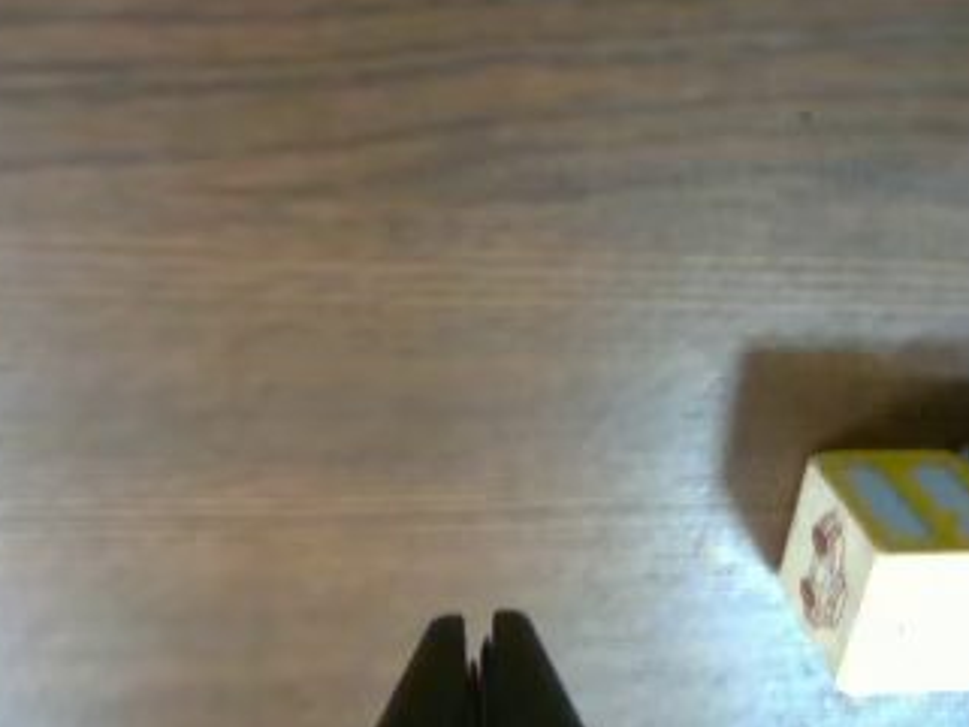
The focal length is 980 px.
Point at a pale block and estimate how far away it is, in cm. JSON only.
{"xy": [913, 544], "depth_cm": 16.0}
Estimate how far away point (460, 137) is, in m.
0.150
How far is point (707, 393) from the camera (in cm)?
17.5
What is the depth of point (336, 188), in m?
0.151
